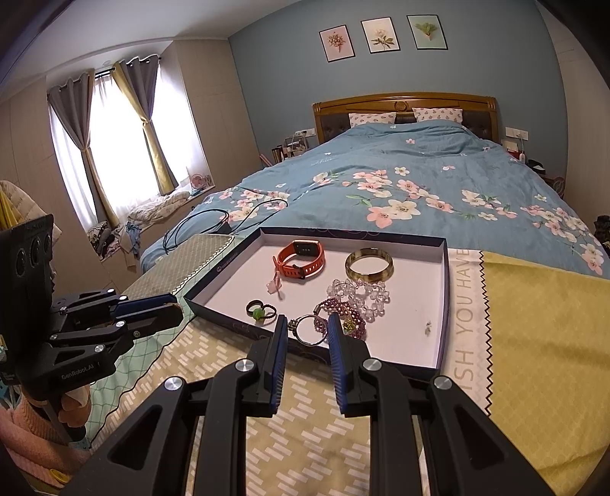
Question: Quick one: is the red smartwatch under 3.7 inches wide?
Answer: yes

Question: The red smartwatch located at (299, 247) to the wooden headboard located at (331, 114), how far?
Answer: 87.3 inches

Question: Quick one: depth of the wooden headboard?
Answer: 78.1 inches

